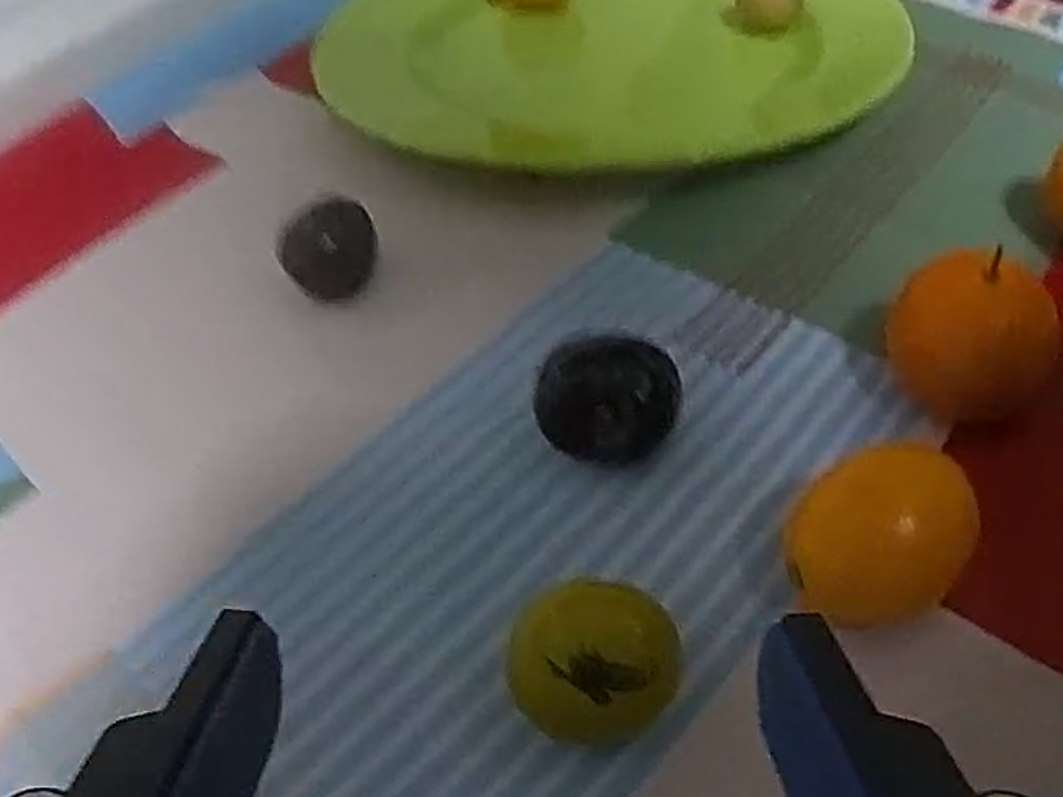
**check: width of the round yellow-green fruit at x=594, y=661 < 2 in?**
yes

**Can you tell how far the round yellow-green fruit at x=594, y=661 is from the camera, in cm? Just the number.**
14.8

